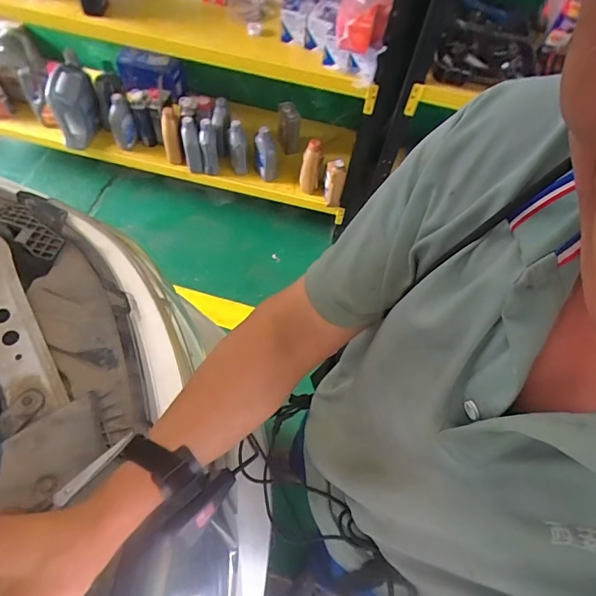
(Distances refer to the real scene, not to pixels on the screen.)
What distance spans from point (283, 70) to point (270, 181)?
19.42 inches

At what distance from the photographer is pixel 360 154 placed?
1487 millimetres

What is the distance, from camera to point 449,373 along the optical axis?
256mm

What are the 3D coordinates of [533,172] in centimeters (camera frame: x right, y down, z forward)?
(13.5, -7.2, 24.0)

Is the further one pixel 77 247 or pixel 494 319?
pixel 77 247

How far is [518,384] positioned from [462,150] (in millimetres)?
154

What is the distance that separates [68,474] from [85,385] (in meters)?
0.108

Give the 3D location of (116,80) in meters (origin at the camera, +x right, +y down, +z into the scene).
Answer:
(-0.766, -0.918, 1.762)

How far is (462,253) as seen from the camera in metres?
0.258

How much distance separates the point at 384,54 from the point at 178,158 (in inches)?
36.19

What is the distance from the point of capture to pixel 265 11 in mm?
1369

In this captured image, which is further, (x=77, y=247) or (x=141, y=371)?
(x=77, y=247)

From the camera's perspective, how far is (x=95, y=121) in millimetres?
1703

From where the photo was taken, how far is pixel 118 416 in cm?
49.7

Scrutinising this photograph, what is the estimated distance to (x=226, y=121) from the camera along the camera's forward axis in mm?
1719

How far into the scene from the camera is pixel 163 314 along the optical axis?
582 mm

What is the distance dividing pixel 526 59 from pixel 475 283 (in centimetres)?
125.7

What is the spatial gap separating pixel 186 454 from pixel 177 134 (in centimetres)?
148.2

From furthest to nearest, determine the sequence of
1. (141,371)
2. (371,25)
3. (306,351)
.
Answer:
(371,25)
(141,371)
(306,351)

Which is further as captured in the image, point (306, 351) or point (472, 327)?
point (306, 351)

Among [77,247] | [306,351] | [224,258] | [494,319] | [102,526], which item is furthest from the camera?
[224,258]

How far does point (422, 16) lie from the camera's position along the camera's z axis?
1.125 m

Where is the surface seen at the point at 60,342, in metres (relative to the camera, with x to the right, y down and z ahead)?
(-0.306, 0.057, 0.539)
